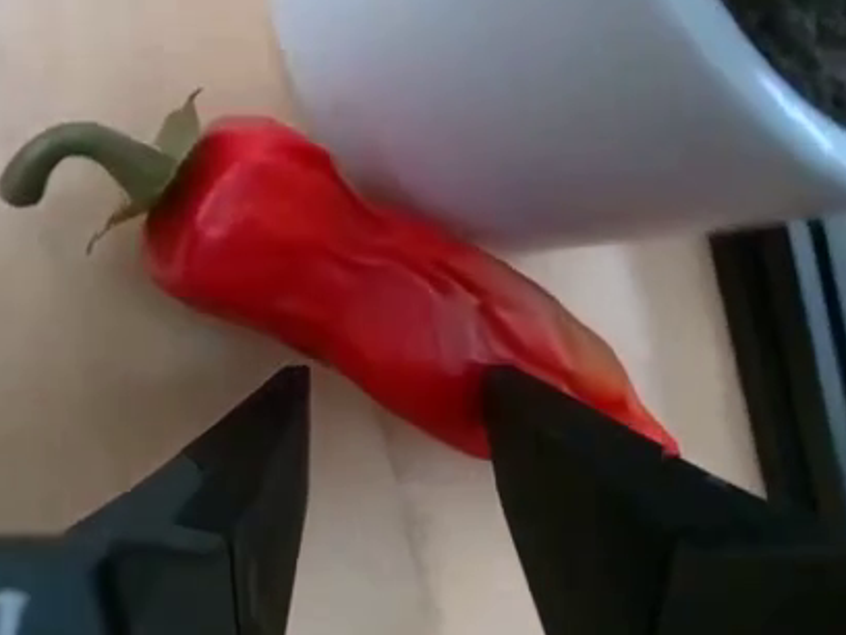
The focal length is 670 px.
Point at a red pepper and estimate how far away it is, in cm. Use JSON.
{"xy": [370, 283], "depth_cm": 10.2}
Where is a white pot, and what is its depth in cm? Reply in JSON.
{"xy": [581, 71], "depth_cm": 8.6}
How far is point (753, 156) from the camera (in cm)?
8.4
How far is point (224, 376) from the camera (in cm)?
12.1
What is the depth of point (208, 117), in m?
0.12
